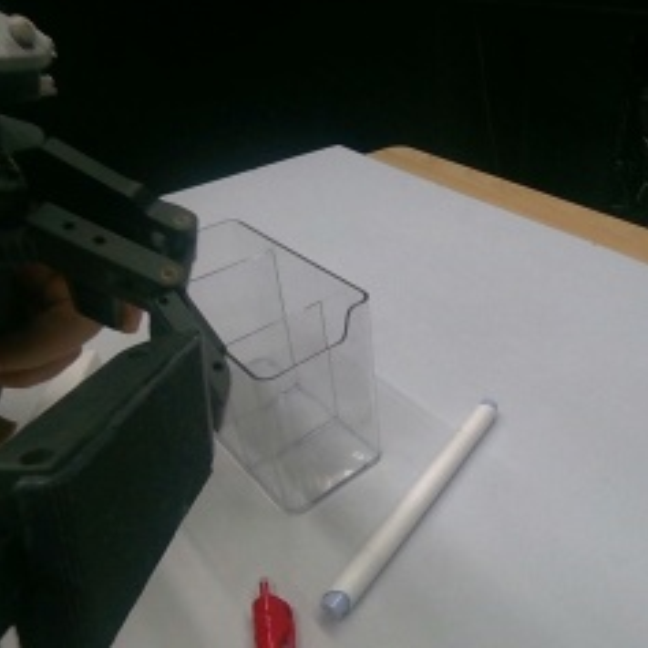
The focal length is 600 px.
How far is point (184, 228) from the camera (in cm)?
19.3
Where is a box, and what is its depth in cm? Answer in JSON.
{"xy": [304, 408], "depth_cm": 26.4}
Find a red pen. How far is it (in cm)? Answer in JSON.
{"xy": [272, 613], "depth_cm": 23.9}
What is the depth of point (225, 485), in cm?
31.1
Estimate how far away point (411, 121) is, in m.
1.588
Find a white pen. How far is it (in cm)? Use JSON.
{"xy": [340, 600], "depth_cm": 24.2}
